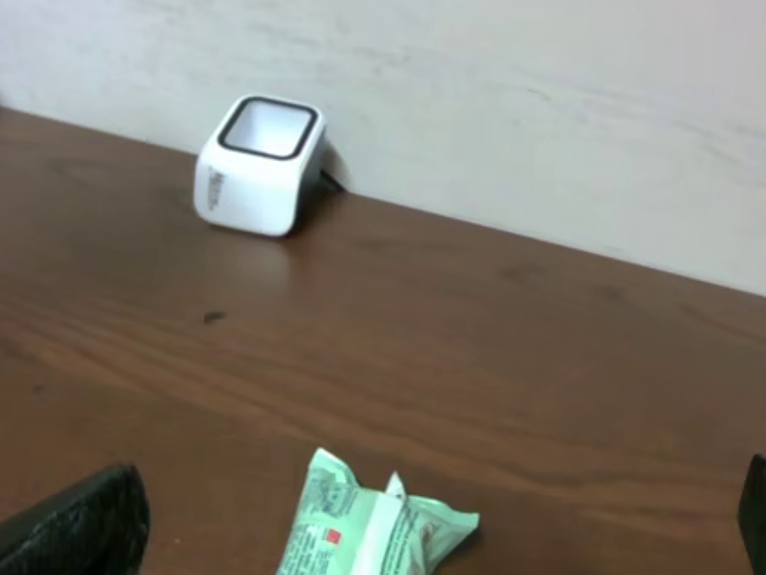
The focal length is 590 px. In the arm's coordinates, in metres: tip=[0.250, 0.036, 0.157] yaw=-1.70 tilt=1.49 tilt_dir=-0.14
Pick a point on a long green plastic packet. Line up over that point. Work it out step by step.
Long green plastic packet: at (371, 541)
Going straight down, the gripper lands: below the image
Error right in the image ≈ -0.005 m
Error up in the image ≈ 0.091 m
Image right, in the arm's axes = (cos(yaw), sin(yaw)) = (cos(-1.70), sin(-1.70)) = (-0.129, -0.992)
Image up, in the arm's axes = (-sin(yaw), cos(yaw)) = (0.992, -0.129)
Move = error right * image right + error up * image up = -0.005 * (-0.129, -0.992) + 0.091 * (0.992, -0.129) = (0.091, -0.007) m
New position = tip + move = (0.250, 0.036) + (0.091, -0.007) = (0.341, 0.029) m
Distance to move = sqrt(0.091^2 + (-0.007)^2) = 0.091 m
Lined up before moving (within 0.02 m)? 0.091 >= 0.02, so no
